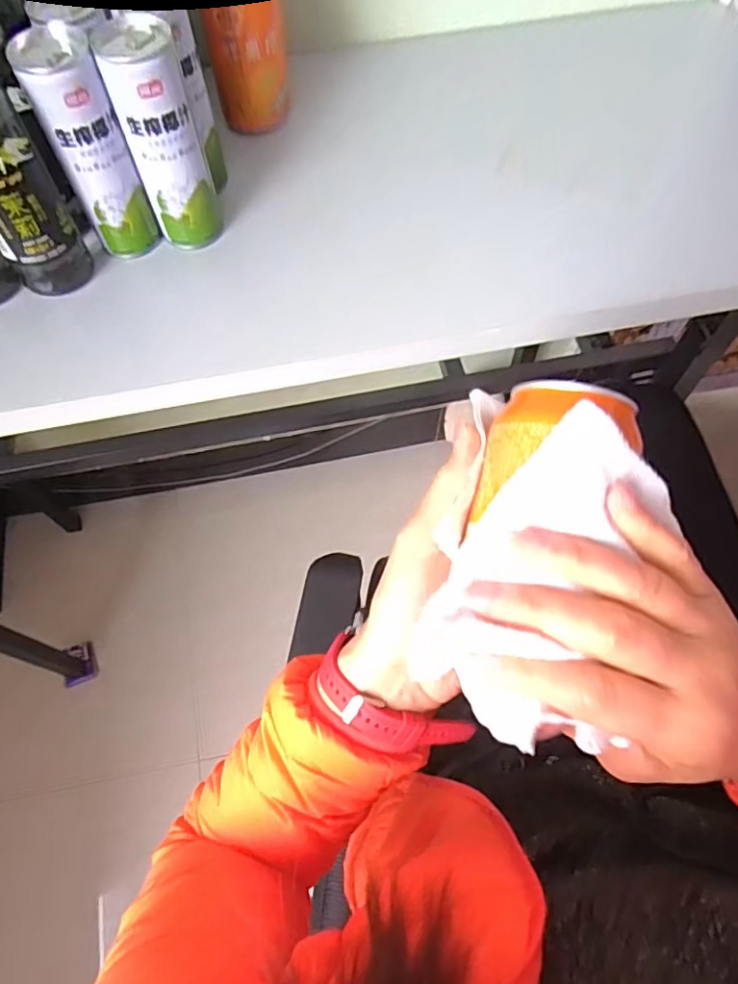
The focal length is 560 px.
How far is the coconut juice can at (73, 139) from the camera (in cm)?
42.3
